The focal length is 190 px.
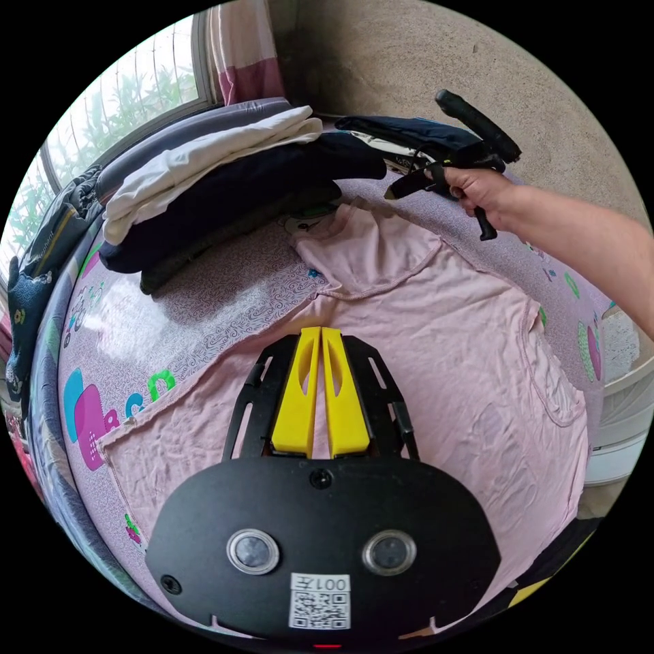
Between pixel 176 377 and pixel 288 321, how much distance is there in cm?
12.6

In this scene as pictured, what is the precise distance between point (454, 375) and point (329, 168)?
27.8 centimetres

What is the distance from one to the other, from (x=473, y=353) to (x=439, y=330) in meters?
0.043

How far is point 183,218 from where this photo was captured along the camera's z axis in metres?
0.146

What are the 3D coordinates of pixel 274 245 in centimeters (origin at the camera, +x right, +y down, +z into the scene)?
(-6.8, -10.4, 21.1)

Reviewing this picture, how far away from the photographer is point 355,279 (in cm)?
18.8

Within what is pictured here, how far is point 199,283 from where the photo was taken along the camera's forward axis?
0.620 feet

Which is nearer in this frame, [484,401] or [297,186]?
[484,401]

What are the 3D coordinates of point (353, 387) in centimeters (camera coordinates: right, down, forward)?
(1.0, 2.5, 8.3)

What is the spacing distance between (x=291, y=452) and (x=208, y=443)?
12.1 centimetres

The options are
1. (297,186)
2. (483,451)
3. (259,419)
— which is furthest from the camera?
(297,186)

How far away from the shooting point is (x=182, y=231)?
15.7 centimetres

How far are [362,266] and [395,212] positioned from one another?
0.142 meters

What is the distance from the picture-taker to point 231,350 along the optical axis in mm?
146

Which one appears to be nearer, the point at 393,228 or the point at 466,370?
the point at 466,370

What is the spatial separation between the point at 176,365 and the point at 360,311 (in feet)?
0.620

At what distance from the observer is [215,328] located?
6.52 inches

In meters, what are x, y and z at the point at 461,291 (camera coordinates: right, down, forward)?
(0.151, -0.046, 0.186)

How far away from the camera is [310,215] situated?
237 mm

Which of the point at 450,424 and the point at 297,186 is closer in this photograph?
the point at 450,424

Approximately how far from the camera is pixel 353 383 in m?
0.085

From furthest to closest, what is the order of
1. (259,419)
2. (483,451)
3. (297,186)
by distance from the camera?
(297,186) > (483,451) > (259,419)

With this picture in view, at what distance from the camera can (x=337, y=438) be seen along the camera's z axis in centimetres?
6.3
